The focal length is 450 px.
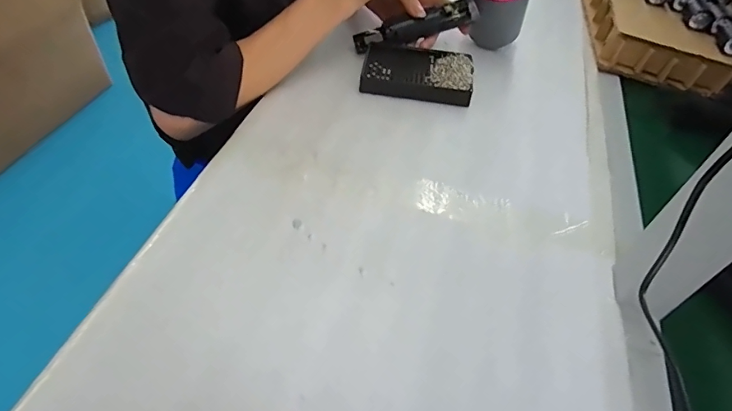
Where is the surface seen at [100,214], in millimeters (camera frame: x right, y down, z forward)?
(-903, 29, 1516)

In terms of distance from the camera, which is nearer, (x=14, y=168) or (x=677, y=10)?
(x=677, y=10)

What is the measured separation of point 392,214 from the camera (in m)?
0.428

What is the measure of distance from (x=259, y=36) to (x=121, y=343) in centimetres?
35.5

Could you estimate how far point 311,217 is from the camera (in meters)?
0.423

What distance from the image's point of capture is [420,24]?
0.605 m

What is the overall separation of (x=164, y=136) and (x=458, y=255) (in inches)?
14.94

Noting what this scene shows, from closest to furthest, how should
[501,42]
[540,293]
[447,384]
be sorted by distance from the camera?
[447,384] < [540,293] < [501,42]

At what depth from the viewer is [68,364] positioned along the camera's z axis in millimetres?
321

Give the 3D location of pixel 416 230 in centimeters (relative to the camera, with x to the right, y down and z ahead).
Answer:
(4.7, 2.4, 41.6)

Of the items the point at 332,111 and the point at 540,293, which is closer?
the point at 540,293

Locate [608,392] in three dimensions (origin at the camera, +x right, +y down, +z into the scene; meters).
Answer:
(0.174, 0.135, 0.321)

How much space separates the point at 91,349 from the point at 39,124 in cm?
155.3

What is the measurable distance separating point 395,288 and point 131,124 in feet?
4.892

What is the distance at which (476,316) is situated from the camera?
14.17 inches

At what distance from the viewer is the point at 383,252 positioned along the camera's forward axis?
0.398 m

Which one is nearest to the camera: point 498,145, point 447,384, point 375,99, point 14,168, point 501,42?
point 447,384

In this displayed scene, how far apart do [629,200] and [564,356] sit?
0.202 metres

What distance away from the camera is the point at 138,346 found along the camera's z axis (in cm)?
33.6

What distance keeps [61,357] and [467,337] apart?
0.300 meters

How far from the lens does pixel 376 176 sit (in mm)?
462

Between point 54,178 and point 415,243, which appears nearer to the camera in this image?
point 415,243

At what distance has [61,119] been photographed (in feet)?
5.160
